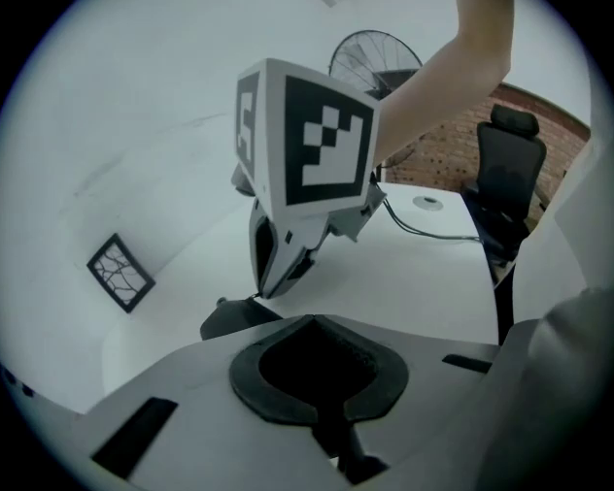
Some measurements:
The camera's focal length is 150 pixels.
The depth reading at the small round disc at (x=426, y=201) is 25cm.
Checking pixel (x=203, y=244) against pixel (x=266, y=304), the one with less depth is pixel (x=266, y=304).
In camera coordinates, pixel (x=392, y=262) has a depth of 18cm.
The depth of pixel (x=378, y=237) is 22cm.
